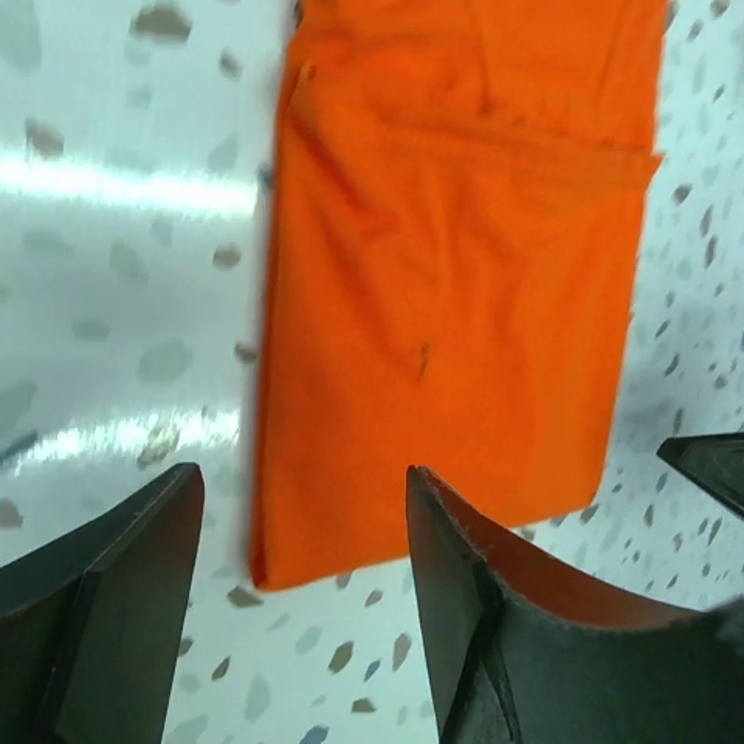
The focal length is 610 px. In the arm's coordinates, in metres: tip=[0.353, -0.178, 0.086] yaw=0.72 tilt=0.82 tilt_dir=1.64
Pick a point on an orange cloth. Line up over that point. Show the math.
Orange cloth: pixel (465, 140)
Where the gripper would land: (185, 403)
Gap right in the image ≈ 0.110 m
Gap up in the image ≈ 0.095 m
Image right, in the arm's axes = (cos(yaw), sin(yaw)) = (cos(0.72), sin(0.72)) = (0.752, 0.659)
Image up, in the arm's axes = (-sin(yaw), cos(yaw)) = (-0.659, 0.752)
Move = gap right · image right + gap up · image up = 0.110 · (0.752, 0.659) + 0.095 · (-0.659, 0.752) = (0.020, 0.144) m
Goal = tip + move = (0.353, -0.178) + (0.020, 0.144) = (0.373, -0.034) m
Length of the move = √(0.020² + 0.144²) = 0.145 m
Lined up already (within 0.02 m)? 0.145 ≥ 0.02, so no
